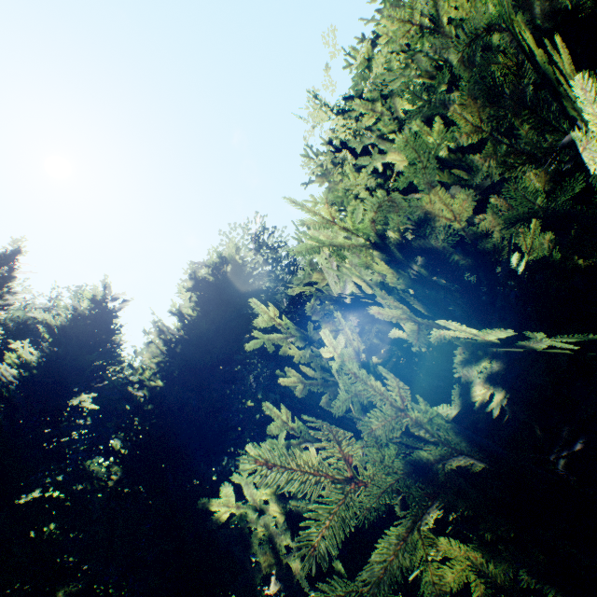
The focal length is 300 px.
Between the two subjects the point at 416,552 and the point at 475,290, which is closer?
the point at 416,552

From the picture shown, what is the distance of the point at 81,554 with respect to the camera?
7293mm

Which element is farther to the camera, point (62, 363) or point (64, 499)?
point (62, 363)

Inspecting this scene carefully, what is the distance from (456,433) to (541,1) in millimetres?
6888

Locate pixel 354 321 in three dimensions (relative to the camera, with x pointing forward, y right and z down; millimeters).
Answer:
(6781, 1261, 519)

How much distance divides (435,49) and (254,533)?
9677mm

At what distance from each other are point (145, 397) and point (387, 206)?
415 inches

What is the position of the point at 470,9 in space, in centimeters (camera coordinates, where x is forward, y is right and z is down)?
(538, 310, -521)

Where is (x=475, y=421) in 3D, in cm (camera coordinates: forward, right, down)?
(402, 238, 165)

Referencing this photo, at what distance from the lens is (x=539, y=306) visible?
3826 millimetres

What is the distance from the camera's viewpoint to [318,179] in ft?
43.3

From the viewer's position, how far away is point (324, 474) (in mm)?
2016

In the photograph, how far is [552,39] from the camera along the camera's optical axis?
4.72 metres

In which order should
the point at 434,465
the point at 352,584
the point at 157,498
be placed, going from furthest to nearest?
the point at 157,498 > the point at 434,465 > the point at 352,584

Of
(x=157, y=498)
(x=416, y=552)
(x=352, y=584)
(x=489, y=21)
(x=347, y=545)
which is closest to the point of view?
(x=352, y=584)

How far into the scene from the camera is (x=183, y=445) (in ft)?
32.7

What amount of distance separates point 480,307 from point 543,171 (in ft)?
6.84

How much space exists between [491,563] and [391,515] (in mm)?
4801

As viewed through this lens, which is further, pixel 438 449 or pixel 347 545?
pixel 347 545

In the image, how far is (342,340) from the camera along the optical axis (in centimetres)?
475

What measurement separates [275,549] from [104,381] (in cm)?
1062

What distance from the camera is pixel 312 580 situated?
575 cm

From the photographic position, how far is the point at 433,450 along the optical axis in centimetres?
237
